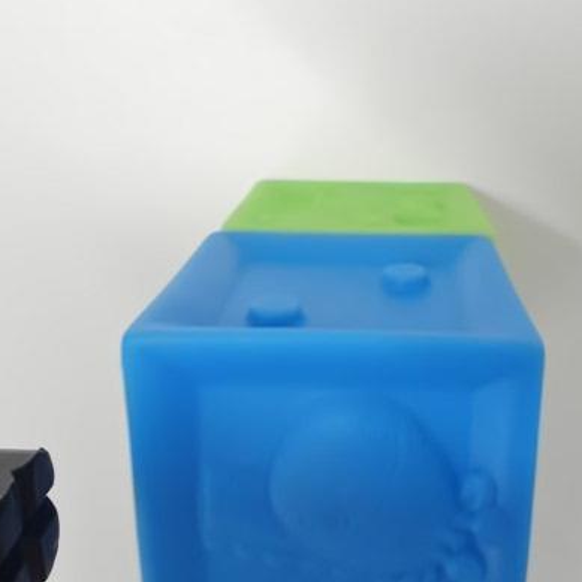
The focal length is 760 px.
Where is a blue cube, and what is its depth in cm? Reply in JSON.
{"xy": [334, 391], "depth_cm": 10.0}
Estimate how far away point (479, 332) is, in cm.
10.0
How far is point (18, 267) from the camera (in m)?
0.20
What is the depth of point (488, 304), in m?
0.11
